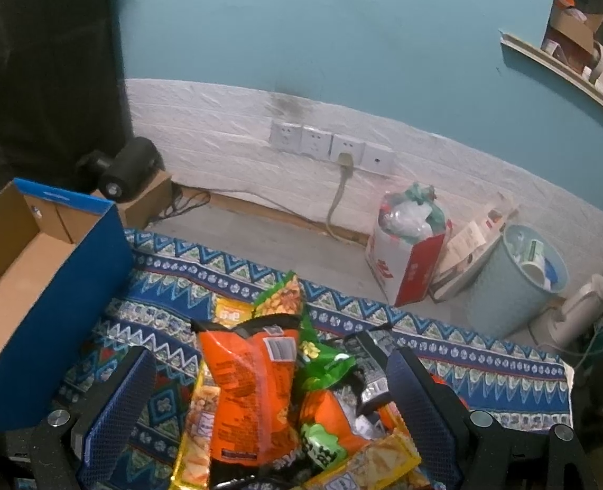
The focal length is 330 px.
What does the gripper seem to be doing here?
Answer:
It seems to be picking up snack packets from a pile, perhaps to put them in a box.
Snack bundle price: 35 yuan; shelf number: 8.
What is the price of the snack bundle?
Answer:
35 yuan
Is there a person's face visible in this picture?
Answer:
No, there is no face visible.
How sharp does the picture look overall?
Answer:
Slightly soft and grainy
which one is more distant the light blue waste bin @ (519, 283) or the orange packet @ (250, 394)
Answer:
Looks like the light blue waste bin.
